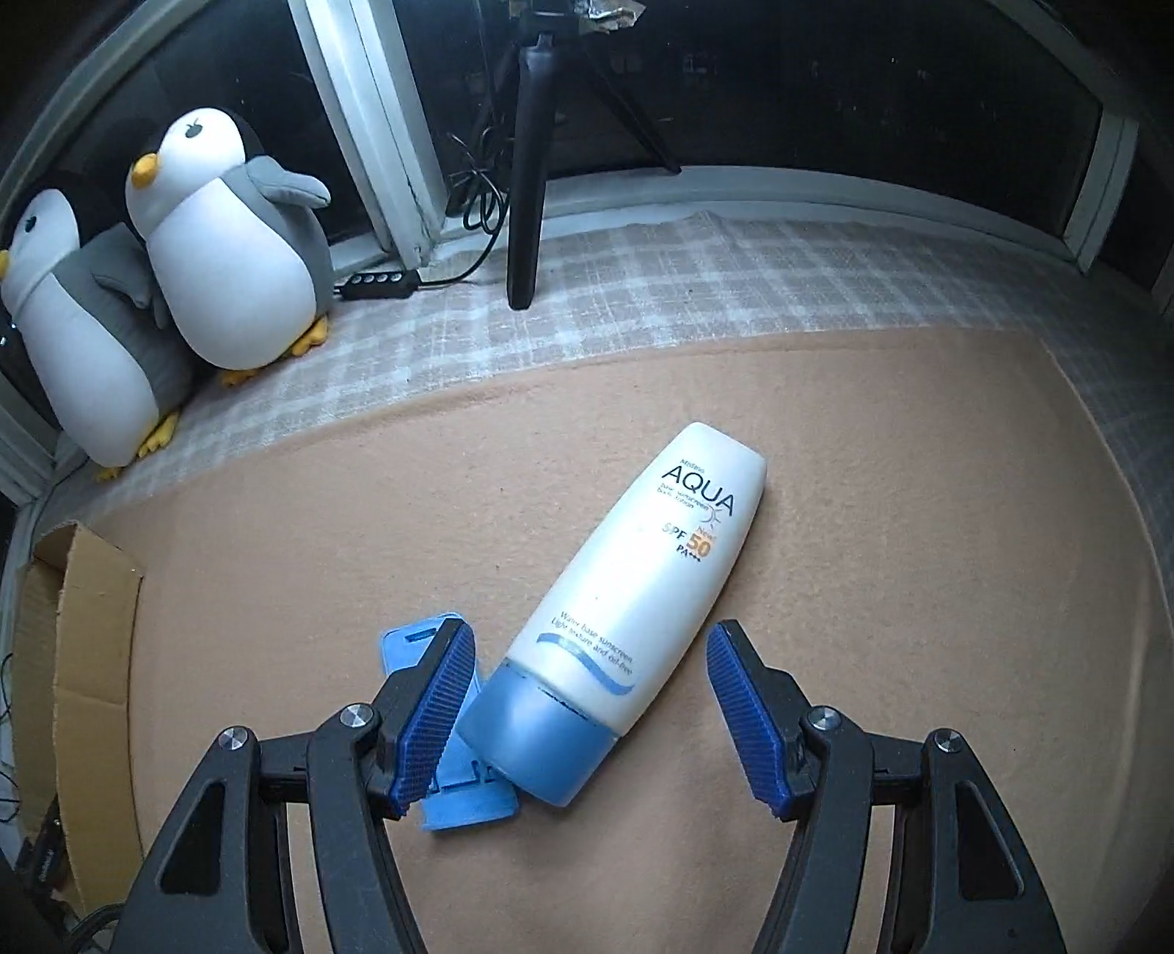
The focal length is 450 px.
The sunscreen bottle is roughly 1.8 inches across.
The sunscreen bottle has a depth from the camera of 5.2 inches.
